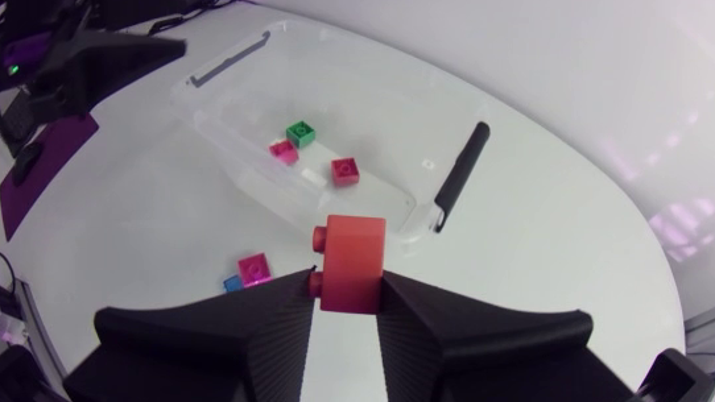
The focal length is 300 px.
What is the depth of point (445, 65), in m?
0.588
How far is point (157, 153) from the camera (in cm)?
43.0
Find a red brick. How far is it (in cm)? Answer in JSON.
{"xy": [356, 257], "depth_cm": 10.1}
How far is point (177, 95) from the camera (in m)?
0.250
